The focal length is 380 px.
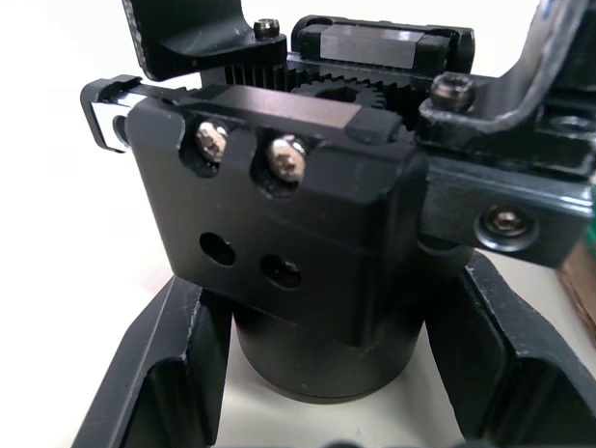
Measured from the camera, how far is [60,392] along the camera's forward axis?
0.280 ft

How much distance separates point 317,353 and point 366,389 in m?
0.019

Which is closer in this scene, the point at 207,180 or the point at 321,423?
the point at 207,180

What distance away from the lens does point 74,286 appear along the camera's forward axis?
106 millimetres

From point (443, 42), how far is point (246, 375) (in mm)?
81

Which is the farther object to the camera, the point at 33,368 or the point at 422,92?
the point at 33,368

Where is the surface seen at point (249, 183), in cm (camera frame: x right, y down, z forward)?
(-0.6, -0.5, 5.0)

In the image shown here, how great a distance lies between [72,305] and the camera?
0.101 meters

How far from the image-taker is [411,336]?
77 mm

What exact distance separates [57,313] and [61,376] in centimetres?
1.9

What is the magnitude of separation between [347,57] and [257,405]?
0.251 feet

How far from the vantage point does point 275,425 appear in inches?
3.25

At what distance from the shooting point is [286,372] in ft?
0.253

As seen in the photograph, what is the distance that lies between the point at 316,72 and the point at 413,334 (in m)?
0.056

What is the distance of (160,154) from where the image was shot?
0.053 metres

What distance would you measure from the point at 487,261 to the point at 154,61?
2.75 inches

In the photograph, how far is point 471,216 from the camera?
5.0 cm

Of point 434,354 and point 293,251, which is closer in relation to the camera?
point 293,251

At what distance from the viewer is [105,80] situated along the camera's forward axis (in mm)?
67

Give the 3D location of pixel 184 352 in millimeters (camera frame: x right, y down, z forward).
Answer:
(-18, 20, 58)

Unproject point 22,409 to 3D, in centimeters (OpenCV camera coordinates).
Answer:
(-6.2, 4.2, 8.4)
